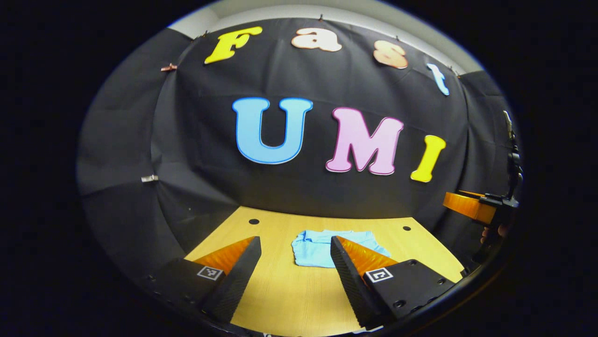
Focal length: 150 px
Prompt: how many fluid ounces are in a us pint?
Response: 16 fluid ounces

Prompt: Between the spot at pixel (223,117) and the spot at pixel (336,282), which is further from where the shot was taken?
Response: the spot at pixel (223,117)

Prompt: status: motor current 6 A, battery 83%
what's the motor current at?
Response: the motor current is at 6 A.

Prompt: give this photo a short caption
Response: open gripper over a table with colorful letters behind

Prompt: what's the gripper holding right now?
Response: nothing that i can see, its jaws are open

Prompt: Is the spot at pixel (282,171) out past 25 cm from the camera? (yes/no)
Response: yes

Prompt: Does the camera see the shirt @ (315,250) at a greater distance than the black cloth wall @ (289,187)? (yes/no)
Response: no

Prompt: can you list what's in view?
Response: there's a wooden table, a crumpled light blue cloth, black and orange gripper fingers, and colorful letters on a black fabric backdrop.

